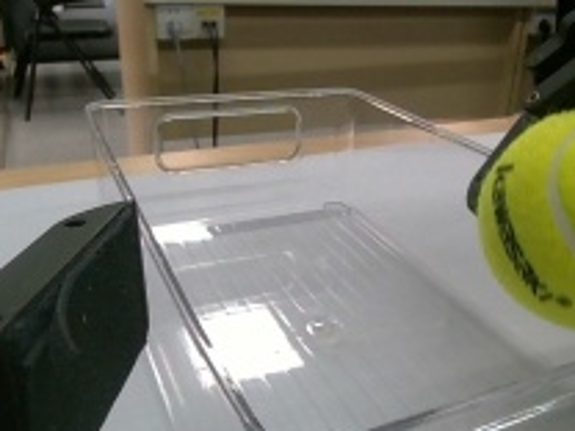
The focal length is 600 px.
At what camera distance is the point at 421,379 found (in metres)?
0.243

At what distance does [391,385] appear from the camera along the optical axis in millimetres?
240

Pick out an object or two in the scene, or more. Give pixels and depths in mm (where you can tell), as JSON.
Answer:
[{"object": "ball", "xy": [573, 216], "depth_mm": 153}, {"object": "tray", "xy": [158, 128]}]

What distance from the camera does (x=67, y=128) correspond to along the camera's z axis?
2.989 m

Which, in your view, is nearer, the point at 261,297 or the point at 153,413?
the point at 153,413

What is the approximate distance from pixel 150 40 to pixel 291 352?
1.471 metres

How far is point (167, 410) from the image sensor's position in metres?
0.224

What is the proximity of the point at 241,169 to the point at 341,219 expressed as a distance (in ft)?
0.350

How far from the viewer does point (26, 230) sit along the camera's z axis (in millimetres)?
367

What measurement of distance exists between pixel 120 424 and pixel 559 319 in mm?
153

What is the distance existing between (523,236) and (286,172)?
11.89 inches

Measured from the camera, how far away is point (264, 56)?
169.3 centimetres

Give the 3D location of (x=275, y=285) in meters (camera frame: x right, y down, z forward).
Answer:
(-0.006, 0.036, 0.308)

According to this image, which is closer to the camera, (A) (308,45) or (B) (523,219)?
(B) (523,219)

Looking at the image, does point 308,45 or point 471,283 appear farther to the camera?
point 308,45

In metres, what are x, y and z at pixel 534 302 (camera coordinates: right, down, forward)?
(0.072, 0.025, 0.168)

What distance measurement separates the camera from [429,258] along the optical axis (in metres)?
0.338

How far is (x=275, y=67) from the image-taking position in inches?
67.64
